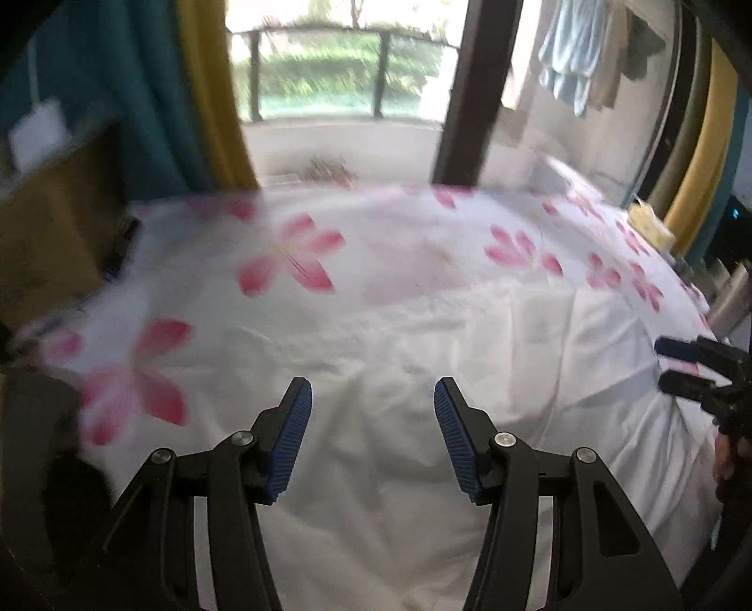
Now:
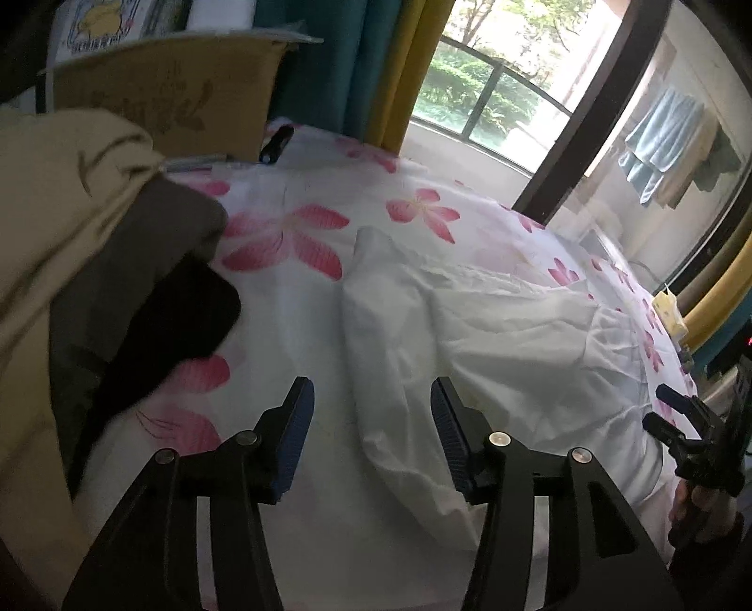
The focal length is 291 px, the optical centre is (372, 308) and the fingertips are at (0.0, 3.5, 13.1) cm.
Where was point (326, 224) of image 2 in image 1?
[168, 344]
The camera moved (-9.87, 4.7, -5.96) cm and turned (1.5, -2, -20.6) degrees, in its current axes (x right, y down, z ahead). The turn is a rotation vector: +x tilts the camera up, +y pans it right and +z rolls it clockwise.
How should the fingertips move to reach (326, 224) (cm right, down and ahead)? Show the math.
Match in image 1: (168, 344)
Lens distortion: too large to triangulate
Depth ~ 22.5 cm
Right of the camera ~ -3.6 cm
Down from the camera ~ -6.7 cm
From the fingertips = (right, down, depth) - fingertips = (-3.6, -6.7, 22.5) - (0.0, 3.5, 13.1) = (-3.6, -10.2, 9.4) cm
If I closed now, would that point be between the fingertips? no
